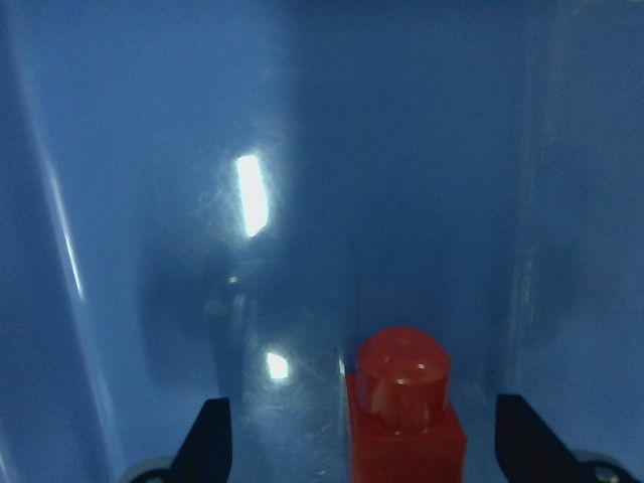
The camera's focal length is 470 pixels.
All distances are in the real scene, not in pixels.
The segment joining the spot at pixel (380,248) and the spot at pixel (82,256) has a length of 88 mm.
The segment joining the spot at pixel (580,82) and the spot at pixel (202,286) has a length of 122 mm.
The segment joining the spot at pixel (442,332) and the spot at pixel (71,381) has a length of 117 mm.
